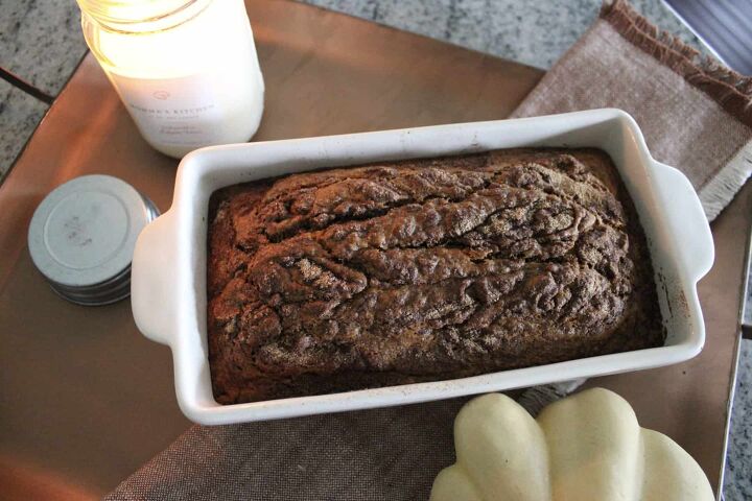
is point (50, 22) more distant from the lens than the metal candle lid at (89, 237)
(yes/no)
Yes
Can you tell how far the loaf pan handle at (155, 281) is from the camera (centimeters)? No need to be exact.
50 cm
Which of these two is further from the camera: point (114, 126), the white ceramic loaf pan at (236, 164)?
Point (114, 126)
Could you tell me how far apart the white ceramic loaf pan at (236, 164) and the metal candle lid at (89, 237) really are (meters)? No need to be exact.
0.10 m
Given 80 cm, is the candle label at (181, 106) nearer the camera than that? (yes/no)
Yes
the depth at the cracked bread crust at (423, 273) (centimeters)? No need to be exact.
49 cm
